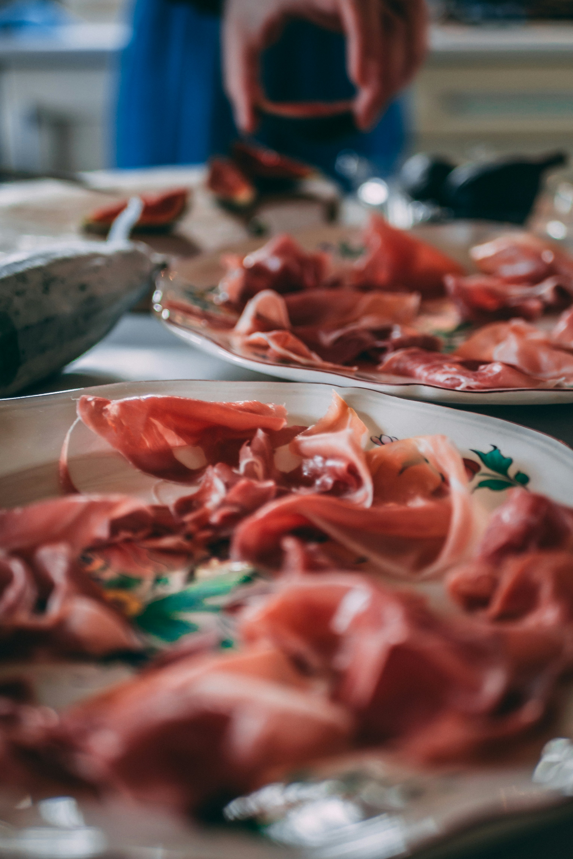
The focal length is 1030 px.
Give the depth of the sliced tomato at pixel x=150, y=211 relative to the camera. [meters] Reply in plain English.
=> The sliced tomato at pixel x=150, y=211 sits 0.787 m from the camera.
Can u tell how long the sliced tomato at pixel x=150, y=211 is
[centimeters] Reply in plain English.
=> Measured end to end, the sliced tomato at pixel x=150, y=211 is approximately 7.9 cm.
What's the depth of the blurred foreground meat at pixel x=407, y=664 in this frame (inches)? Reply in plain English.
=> Seen from the camera, the blurred foreground meat at pixel x=407, y=664 lies at a depth of 13.8 in.
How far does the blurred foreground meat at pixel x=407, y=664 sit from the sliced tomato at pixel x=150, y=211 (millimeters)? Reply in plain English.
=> Measured in 3D, the distance from the sliced tomato at pixel x=150, y=211 to the blurred foreground meat at pixel x=407, y=664 is 523 mm.
